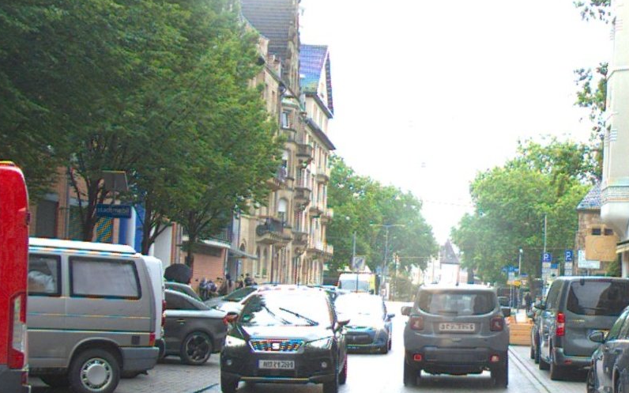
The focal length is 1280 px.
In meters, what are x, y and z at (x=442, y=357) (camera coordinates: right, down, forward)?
(2.03, 2.46, 20.42)

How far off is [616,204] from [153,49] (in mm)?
24772

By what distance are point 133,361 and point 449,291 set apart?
5668mm

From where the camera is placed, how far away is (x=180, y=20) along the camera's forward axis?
22.9 m

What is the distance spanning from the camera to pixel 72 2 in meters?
19.3

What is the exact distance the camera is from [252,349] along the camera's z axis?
18.7 meters

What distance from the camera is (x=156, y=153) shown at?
36498mm

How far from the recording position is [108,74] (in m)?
22.1

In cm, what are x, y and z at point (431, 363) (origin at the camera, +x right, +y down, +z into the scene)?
(187, 256, 2049)

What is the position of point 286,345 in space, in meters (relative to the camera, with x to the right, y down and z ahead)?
(-0.40, 2.07, 18.80)

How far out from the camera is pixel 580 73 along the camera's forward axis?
60762mm

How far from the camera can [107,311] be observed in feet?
57.0

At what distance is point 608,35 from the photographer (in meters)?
45.3

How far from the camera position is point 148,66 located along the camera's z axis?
23799mm
